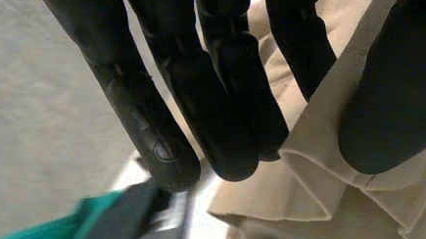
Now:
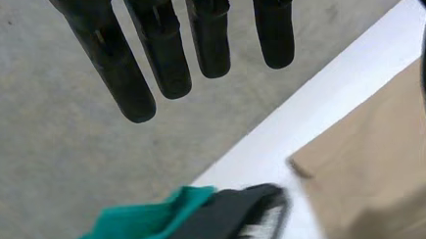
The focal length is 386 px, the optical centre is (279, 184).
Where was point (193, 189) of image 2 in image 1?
[96, 197]
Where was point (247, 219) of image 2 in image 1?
[154, 208]
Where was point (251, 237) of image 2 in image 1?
[163, 221]
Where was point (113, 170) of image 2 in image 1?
[7, 213]
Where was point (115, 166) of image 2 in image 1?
[8, 207]
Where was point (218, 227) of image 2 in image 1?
[127, 220]
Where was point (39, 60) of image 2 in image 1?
out of view
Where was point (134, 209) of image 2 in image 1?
[32, 230]
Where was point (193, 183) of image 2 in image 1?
hidden
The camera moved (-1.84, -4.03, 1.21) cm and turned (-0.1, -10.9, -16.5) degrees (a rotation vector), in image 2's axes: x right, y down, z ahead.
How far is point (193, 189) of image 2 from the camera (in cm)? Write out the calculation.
In image 1: (96, 197)
Lens distortion: small
Corrected for the turn = (96, 197) rotated by (0.1, 10.9, 16.5) degrees = (182, 157)
Parallax in y = 157 - 189 = -32 px
Pixels from centre = 157 - 184 = -27 px
Depth = (focal length × move down - pixels from centre × move ahead) / parallax = (386 × (-4.03) - (-27) × 1.21) / (-32) = (-1555.58 - (-32.67)) / (-32) = -1522.91 / (-32) = 47.6 cm
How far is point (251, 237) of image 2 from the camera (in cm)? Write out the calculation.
In image 1: (163, 221)
Lens distortion: small
Corrected for the turn = (163, 221) rotated by (0.1, 10.9, 16.5) degrees = (233, 196)
Parallax in y = 196 - 237 = -41 px
Pixels from centre = 196 - 184 = 12 px
Depth = (focal length × move down - pixels from centre × move ahead) / parallax = (386 × (-4.03) - 12 × 1.21) / (-41) = (-1555.58 - 14.52) / (-41) = -1570.1 / (-41) = 38.3 cm
